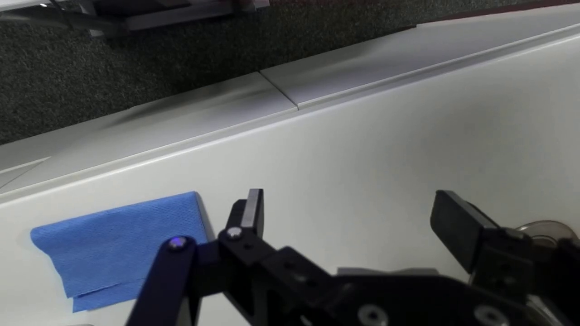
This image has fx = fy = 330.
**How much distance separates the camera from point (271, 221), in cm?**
Somewhere near 43.5cm.

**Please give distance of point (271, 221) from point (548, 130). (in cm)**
I'd say 38.9cm.

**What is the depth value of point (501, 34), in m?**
Roughly 0.466m.

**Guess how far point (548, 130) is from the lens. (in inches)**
Roughly 17.4in.

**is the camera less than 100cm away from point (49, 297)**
yes

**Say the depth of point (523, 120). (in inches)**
Estimated at 17.0in.

